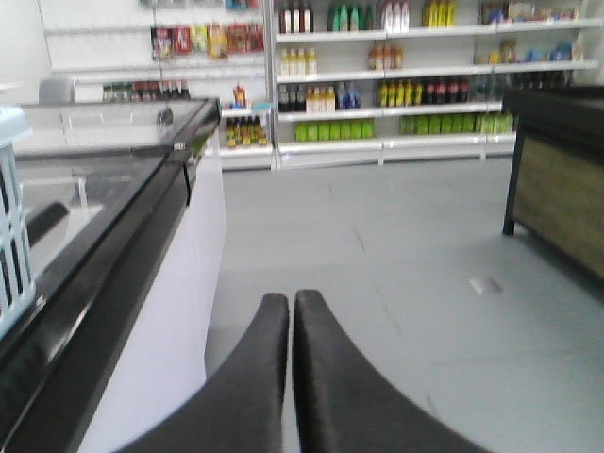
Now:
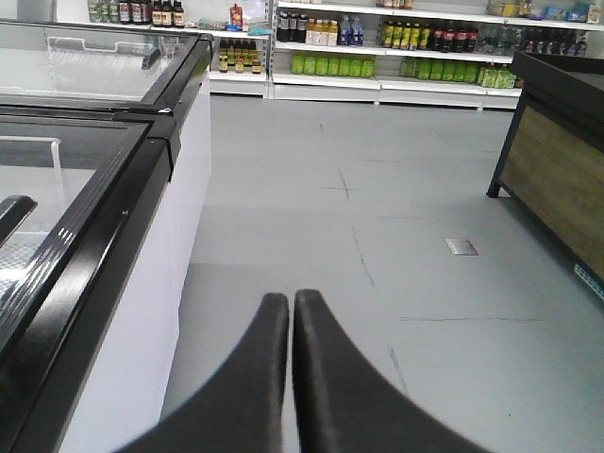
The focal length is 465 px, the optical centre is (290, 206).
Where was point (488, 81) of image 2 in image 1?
[486, 129]
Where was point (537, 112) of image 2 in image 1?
[537, 142]
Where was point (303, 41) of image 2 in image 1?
[304, 110]
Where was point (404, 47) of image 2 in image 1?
[400, 106]
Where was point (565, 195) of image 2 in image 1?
[580, 218]
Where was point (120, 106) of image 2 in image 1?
[139, 147]
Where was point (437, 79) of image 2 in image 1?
[436, 133]
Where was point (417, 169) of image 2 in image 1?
[429, 215]
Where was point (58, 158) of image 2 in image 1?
[84, 193]
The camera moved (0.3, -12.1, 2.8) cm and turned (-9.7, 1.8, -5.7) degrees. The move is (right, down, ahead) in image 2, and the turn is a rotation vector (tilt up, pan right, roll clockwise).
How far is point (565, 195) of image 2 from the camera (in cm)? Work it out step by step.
Same point in image 1: (580, 218)
Lens distortion: small
Without the rotation = (580, 218) rotated by (9.7, -1.8, 5.7) degrees = (563, 167)
Parallax in y = 167 - 195 = -28 px
Pixels from centre = 167 - 206 = -39 px
Depth = (focal length × move down - pixels from centre × move ahead) / parallax = (465 × (-12.1) - (-39) × 2.8) / (-28) = (-5626.5 - (-109.2)) / (-28) = -5517.3 / (-28) = 197.0 cm
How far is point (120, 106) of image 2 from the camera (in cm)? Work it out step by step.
Same point in image 1: (139, 147)
Lens distortion: small
Without the rotation = (139, 147) rotated by (9.7, -1.8, 5.7) degrees = (127, 47)
Parallax in y = 47 - 106 = -59 px
Pixels from centre = 47 - 206 = -159 px
Depth = (focal length × move down - pixels from centre × move ahead) / parallax = (465 × (-12.1) - (-159) × 2.8) / (-59) = (-5626.5 - (-445.2)) / (-59) = -5181.3 / (-59) = 87.8 cm
